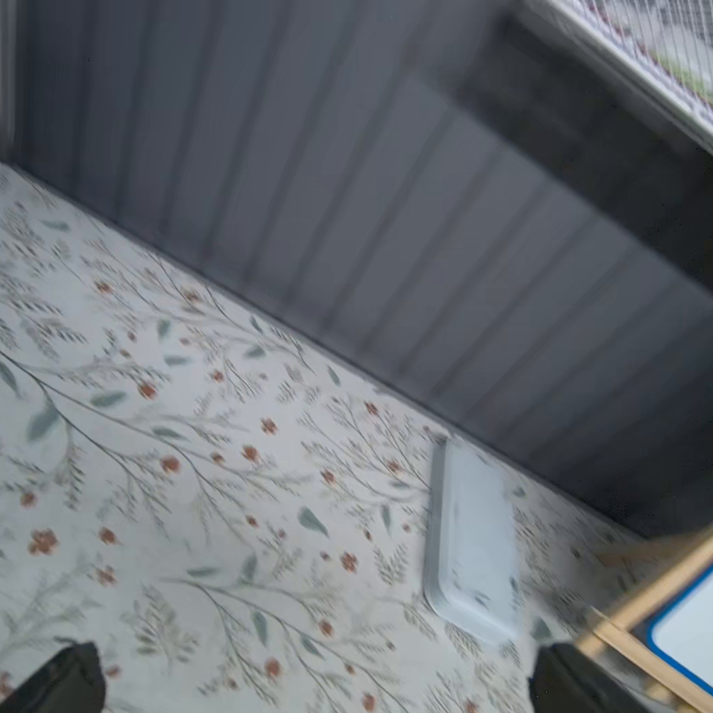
<question>You're trying to reach the flat grey case at (472, 546). Move left or right?
A. right
B. left</question>
<answer>A. right</answer>
<question>How much does the wrist need to advance for the fingertips to be even with the flat grey case at (472, 546)?
A. 0.274m
B. 0.192m</question>
<answer>A. 0.274m</answer>
